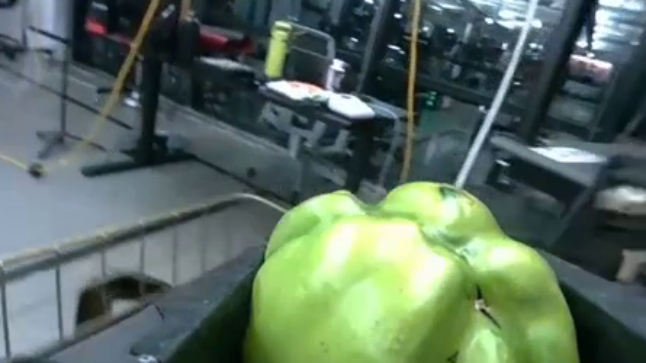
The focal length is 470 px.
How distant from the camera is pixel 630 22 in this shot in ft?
9.972

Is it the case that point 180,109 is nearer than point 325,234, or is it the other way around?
point 325,234

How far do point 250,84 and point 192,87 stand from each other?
198.5 centimetres

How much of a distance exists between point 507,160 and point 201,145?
8.971ft

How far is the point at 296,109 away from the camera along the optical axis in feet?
6.171

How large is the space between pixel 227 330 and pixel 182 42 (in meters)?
2.240

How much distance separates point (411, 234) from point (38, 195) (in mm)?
2564

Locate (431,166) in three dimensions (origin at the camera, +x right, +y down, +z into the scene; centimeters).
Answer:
(83.7, -11.6, 355.7)

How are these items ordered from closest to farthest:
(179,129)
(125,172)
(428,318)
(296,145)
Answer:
(428,318), (125,172), (296,145), (179,129)

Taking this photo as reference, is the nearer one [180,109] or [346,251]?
[346,251]

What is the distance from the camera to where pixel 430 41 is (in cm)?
347.2

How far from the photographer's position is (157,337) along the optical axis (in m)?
0.066

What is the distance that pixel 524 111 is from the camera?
90.4cm

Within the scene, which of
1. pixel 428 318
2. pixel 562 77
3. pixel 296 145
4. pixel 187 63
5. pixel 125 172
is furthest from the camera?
pixel 296 145

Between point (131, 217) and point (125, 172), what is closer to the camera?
point (131, 217)

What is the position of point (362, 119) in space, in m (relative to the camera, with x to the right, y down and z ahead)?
(0.155, -0.239, 1.825)

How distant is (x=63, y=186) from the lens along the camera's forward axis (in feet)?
7.833

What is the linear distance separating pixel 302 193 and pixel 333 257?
2846 mm

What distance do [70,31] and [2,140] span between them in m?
1.662

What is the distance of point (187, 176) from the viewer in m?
2.830

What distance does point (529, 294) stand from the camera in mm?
75

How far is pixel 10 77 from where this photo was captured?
3.763 metres

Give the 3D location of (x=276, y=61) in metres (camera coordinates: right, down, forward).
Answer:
(-0.212, -0.556, 2.212)
